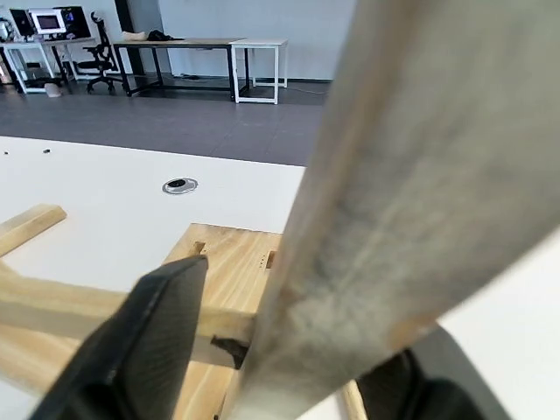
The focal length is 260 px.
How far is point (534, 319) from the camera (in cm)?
22.8
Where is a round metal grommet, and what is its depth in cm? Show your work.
Pixel: (179, 185)
Opposite edges: (162, 188), (196, 184)
Span in the image = sqrt((196 - 162)^2 + (188 - 184)^2) = 34 px
Real span ≈ 4.9 cm
Depth = focal length * real span / span in the image = 260 * 4.9 / 34 = 37.5 cm
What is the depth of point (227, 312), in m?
0.093
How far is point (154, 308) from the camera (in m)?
0.062
